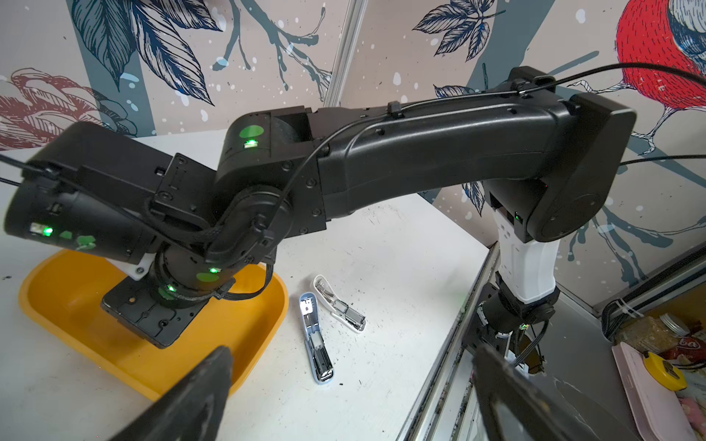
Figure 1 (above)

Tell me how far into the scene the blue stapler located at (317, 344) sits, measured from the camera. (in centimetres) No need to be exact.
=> 34 centimetres
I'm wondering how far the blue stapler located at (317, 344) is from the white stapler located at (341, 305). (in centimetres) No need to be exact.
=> 7 centimetres
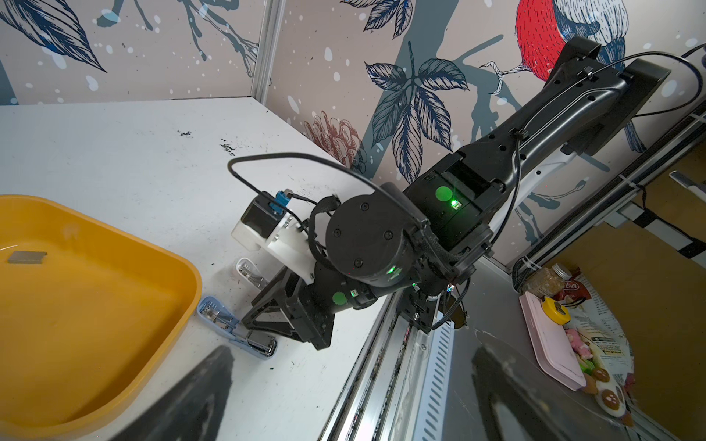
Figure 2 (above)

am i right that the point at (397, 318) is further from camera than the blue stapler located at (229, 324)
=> yes
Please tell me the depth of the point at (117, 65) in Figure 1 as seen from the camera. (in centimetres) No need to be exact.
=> 47 centimetres
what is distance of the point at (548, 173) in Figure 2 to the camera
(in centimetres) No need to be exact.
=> 24 centimetres
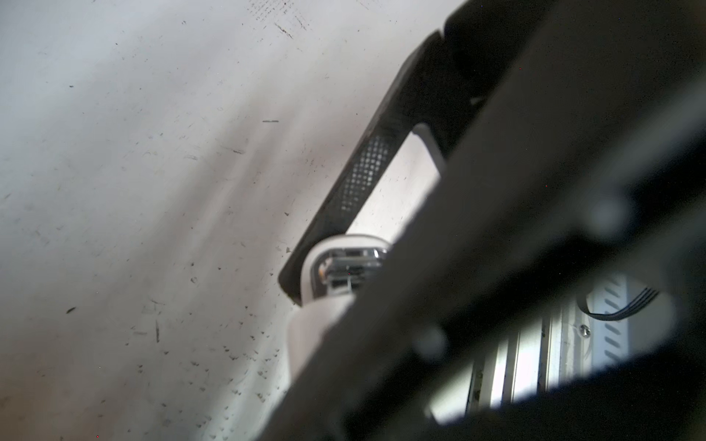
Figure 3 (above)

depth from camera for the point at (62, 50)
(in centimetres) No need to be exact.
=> 18 centimetres
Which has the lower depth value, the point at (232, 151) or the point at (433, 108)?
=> the point at (433, 108)
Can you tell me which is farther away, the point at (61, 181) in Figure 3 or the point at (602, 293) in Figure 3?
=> the point at (602, 293) in Figure 3
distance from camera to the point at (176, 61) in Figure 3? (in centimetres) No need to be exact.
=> 20 centimetres
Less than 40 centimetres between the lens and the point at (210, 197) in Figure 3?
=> yes
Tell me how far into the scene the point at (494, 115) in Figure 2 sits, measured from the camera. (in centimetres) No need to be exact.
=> 61 centimetres
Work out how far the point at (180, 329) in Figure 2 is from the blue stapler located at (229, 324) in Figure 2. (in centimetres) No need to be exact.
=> 7 centimetres
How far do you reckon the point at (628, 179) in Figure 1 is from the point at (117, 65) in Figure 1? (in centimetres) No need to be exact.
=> 107 centimetres
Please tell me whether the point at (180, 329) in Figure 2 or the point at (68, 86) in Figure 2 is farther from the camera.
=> the point at (68, 86) in Figure 2
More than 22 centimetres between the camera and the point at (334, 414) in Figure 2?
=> yes
